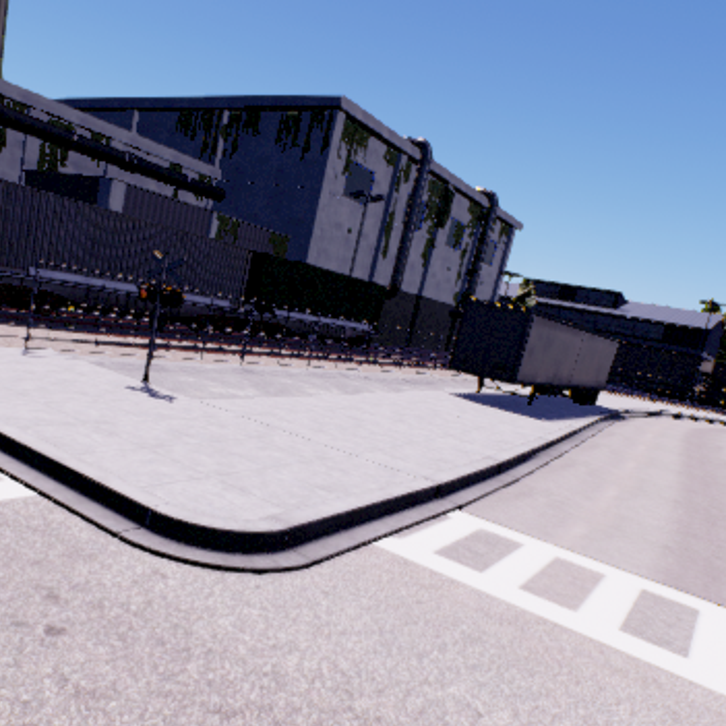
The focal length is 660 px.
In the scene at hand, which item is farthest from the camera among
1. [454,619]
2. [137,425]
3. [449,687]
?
[137,425]

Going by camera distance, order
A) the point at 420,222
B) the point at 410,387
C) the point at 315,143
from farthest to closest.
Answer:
the point at 420,222
the point at 315,143
the point at 410,387

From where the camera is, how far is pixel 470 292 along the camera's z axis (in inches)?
2804

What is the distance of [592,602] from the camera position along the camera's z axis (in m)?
7.93

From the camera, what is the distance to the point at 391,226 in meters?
55.9

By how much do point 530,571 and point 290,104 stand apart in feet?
144

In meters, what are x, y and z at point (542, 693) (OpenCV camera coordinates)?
(1.42, 2.69, 5.46)

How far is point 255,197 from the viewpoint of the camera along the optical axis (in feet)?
162

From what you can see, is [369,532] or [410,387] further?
[410,387]

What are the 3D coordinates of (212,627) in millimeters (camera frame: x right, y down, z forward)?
(-1211, 2131, 5019)

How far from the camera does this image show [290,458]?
402 inches

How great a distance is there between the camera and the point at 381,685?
4890mm

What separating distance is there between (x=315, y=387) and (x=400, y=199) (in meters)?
38.5

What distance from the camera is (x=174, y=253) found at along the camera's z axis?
25441mm

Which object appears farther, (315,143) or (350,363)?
(315,143)

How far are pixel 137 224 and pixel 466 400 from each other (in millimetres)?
13762

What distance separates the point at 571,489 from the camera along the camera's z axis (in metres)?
14.5

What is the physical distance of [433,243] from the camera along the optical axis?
6401 centimetres

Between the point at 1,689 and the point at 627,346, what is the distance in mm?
66377

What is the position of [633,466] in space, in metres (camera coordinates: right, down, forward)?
(7.39, 3.01, 20.01)

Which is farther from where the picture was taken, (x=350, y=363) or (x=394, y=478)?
(x=350, y=363)

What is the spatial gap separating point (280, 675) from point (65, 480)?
3.95 metres

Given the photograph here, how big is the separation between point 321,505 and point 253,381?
1180 centimetres
